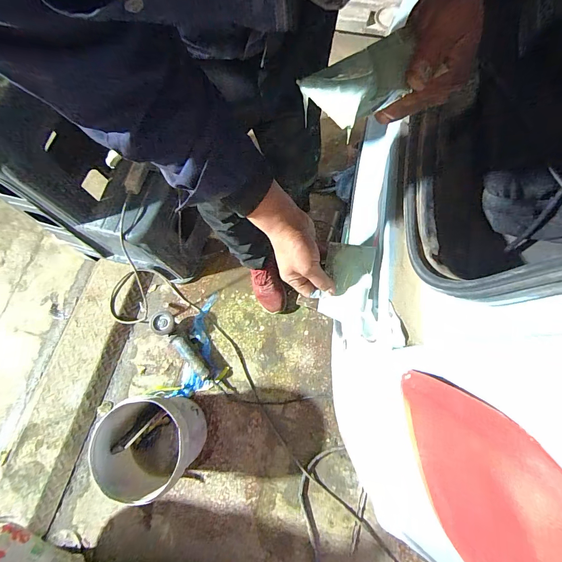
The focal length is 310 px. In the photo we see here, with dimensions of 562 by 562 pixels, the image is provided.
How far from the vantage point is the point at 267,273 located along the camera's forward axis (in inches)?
43.33

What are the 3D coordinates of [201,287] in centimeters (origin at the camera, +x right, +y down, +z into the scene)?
(-31.1, 2.5, 121.6)

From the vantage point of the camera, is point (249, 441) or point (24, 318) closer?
point (249, 441)

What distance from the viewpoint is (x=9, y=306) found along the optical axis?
125.9 cm

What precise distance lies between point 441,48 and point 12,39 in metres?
0.34

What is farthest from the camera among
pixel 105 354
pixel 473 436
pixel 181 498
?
pixel 105 354

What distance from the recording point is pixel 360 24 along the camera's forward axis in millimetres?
1376

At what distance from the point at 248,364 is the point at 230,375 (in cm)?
7.5

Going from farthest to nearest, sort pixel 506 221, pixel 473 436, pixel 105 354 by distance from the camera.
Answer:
pixel 105 354 > pixel 506 221 > pixel 473 436

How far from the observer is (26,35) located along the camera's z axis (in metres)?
0.23

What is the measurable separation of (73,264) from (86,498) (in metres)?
0.87

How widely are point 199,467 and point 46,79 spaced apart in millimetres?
1100

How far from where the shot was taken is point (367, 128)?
68.4 cm

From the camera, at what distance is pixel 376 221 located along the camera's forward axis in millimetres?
581

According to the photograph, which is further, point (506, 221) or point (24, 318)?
point (24, 318)

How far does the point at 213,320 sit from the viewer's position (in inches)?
46.17

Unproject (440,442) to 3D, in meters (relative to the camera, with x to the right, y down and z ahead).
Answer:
(0.141, 0.143, 0.273)

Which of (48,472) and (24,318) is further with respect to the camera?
(24,318)

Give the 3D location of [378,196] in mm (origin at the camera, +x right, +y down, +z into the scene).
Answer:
(186, -162, 590)

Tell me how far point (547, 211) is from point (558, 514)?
45.8cm

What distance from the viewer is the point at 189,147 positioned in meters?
0.36

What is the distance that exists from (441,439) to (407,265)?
27.3cm

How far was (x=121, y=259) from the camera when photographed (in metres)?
1.16
